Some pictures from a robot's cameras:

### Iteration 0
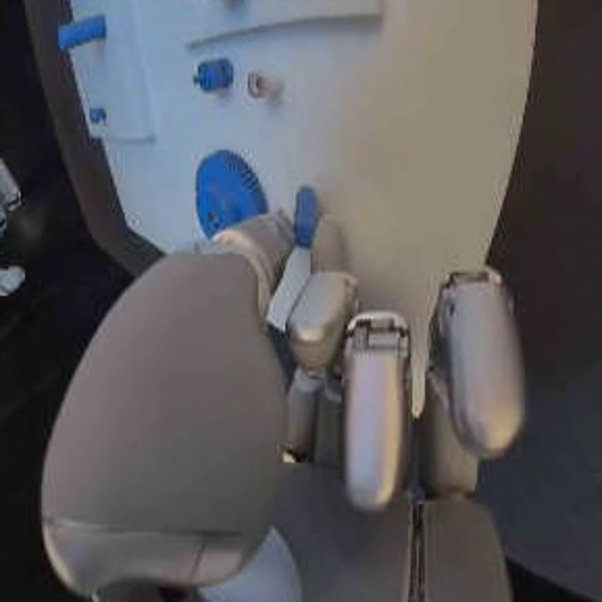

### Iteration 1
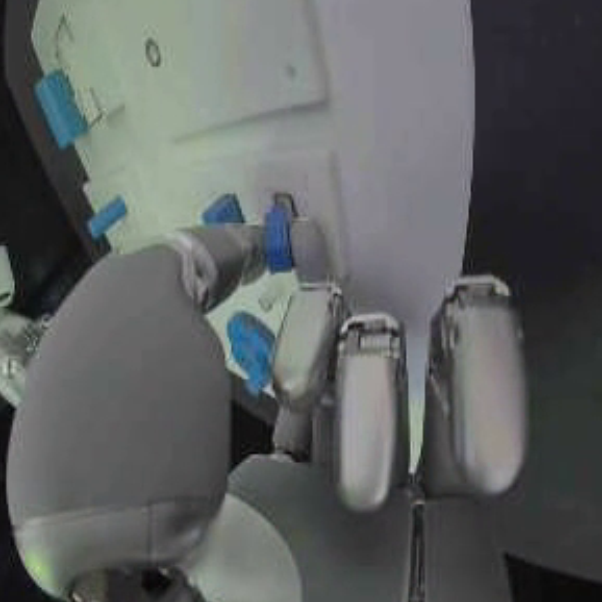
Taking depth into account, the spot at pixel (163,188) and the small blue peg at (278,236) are 0.117m apart.
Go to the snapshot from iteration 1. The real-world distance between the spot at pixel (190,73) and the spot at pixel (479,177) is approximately 0.126m.
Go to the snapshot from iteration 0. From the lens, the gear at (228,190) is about 0.153m away.
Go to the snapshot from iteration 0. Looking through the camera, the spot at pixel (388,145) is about 0.105m away.
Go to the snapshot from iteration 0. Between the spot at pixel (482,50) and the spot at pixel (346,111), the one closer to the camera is the spot at pixel (482,50).
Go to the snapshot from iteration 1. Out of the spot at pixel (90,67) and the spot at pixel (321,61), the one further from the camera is the spot at pixel (90,67).
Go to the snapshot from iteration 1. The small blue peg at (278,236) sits 0.118m from the camera.
